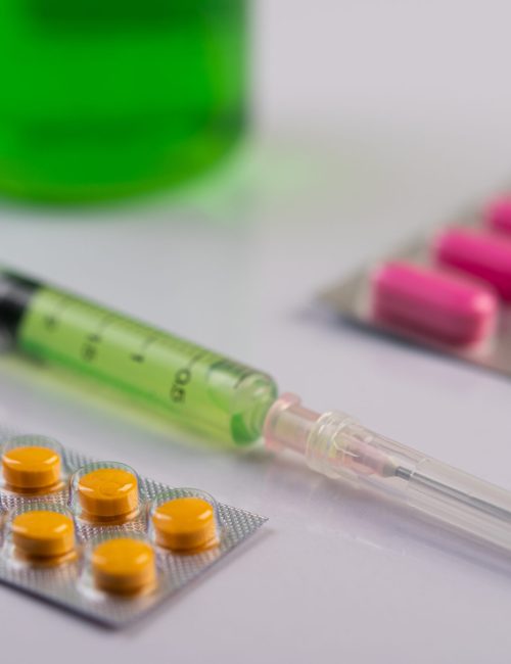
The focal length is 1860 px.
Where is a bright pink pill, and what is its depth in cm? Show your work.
Pixel: (433, 302)
Edges: (372, 284), (494, 321)
Size in pixels = √((494 - 372)² + (321 - 284)²) = 127 px
Physical size ≈ 1.7 cm
Depth = focal length × physical size / size in pixels = 1860 × 1.7 / 127 = 24.9 cm
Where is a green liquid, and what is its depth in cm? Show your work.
Pixel: (149, 366)
Edges: (27, 313), (264, 415)
Size in pixels = √((264 - 27)² + (415 - 313)²) = 258 px
Physical size ≈ 3.2 cm
Depth = focal length × physical size / size in pixels = 1860 × 3.2 / 258 = 23.1 cm
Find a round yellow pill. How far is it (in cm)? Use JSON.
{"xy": [185, 524], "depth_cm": 20.3}
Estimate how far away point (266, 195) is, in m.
0.307
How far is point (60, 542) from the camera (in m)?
0.201
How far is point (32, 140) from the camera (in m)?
0.286
